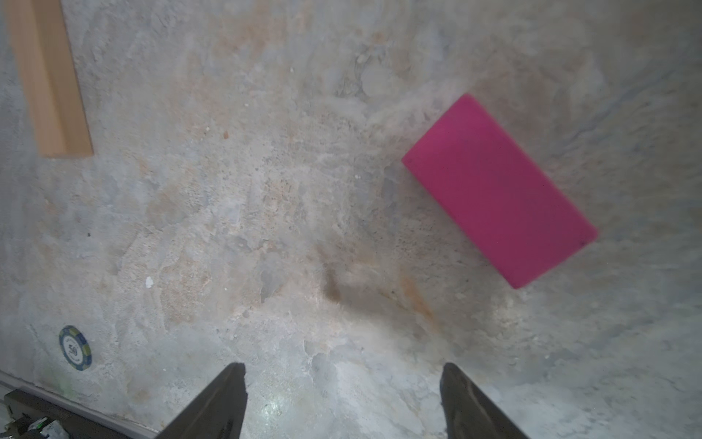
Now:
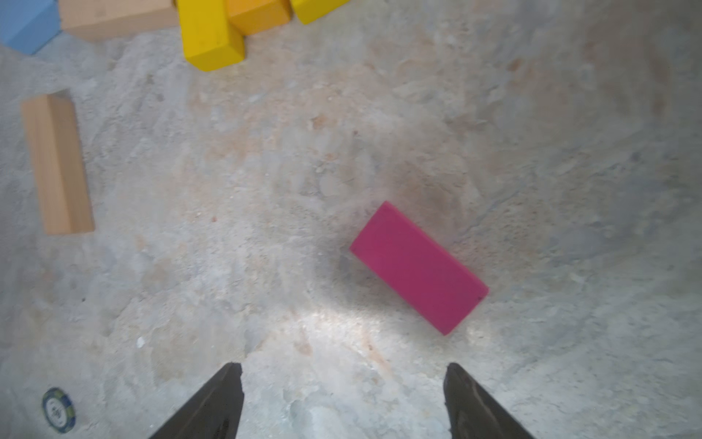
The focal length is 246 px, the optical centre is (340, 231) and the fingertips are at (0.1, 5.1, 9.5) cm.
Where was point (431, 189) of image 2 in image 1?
[526, 77]
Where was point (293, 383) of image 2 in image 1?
[316, 334]
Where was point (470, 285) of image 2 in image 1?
[570, 217]
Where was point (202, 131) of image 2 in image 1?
[209, 15]
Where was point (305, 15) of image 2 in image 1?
out of view
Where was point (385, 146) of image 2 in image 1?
[461, 14]
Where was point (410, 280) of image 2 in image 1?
[484, 205]
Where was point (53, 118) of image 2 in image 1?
[35, 11]
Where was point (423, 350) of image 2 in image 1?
[486, 302]
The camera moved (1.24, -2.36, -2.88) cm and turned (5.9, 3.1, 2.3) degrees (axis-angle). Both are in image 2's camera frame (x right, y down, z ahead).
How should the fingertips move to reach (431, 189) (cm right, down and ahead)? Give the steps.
Same point in image 1: (526, 77)
Lens distortion: small
With the camera's turn undone = (526, 77) rotated by (-5.9, -3.1, -2.3) degrees = (491, 109)
Shift in y = 109 - 189 = -80 px
Pixels from centre = 109 - 231 = -122 px
Depth = (focal length × move down - pixels from centre × move ahead) / shift = (246 × (-2.36) - (-122) × (-2.88)) / (-80) = (-580.56 - 351.36) / (-80) = -931.92 / (-80) = 11.6 cm
Right of the camera = (x - centre x) × depth / focal length = (431 - 340) × 11.6 / 246 = 4.3 cm
Down from the camera = (y - centre y) × depth / focal length = (189 - 231) × 11.6 / 246 = -2.0 cm
Offset = (right, down, depth) - fingertips = (4.3, -2.0, 11.6) - (0.1, 5.1, 9.5) = (4.2, -7.1, 2.1) cm
Between the fingers? no
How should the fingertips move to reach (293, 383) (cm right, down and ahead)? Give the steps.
Same point in image 1: (316, 334)
Lens distortion: small, but non-square pixels can throw off triangulation
Depth ≈ 15.7 cm
Right of the camera ≈ -3.0 cm
Down from the camera ≈ 9.0 cm
Offset = (right, down, depth) - fingertips = (-3.0, 9.0, 15.7) - (0.1, 5.1, 9.5) = (-3.1, 3.9, 6.2) cm
Between the fingers? no
